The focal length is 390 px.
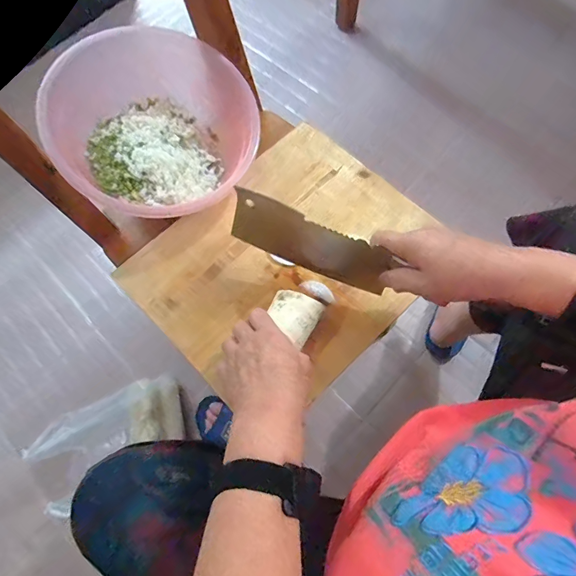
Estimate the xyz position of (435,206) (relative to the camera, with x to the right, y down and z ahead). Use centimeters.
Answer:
(43.2, -23.8, 116.3)

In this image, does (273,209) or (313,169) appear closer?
(273,209)

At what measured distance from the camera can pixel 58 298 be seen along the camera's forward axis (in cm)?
101.3

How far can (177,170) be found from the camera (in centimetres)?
53.7

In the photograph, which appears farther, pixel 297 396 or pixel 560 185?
pixel 560 185

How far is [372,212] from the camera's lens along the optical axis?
0.54m

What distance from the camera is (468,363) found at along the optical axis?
0.88 metres

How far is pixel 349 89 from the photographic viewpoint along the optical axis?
115.6cm

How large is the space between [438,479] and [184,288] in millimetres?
364

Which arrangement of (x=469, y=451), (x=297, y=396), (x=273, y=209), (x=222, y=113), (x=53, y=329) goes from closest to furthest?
(x=469, y=451), (x=297, y=396), (x=273, y=209), (x=222, y=113), (x=53, y=329)

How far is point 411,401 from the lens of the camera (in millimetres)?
897

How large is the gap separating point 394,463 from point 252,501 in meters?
0.15

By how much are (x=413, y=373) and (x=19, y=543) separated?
0.94 m

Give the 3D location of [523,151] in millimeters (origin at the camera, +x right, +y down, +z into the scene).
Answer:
(694, -404, 1172)

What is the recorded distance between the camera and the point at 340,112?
1.17m

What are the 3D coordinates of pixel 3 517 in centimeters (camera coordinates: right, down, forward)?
(-61.8, 49.8, 85.3)

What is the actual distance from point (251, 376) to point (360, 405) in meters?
0.60

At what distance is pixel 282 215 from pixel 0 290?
3.249 feet

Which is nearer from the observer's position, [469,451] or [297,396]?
[469,451]

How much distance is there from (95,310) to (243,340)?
740 millimetres

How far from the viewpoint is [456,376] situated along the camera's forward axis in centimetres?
88.4

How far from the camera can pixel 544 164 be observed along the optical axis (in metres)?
1.17

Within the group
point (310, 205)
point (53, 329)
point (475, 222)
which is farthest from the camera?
point (475, 222)
